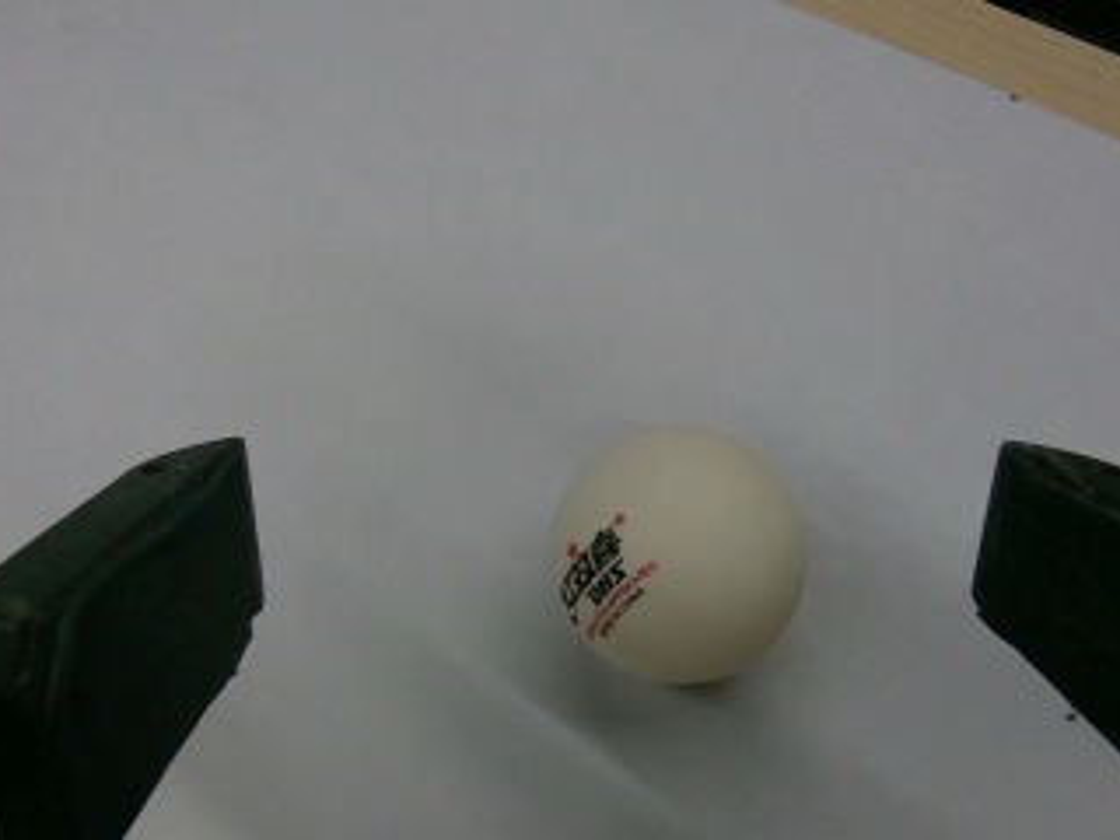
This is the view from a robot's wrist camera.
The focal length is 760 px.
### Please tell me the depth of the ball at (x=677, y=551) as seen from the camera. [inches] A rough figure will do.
4 in

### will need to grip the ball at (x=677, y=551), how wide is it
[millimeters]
34 mm

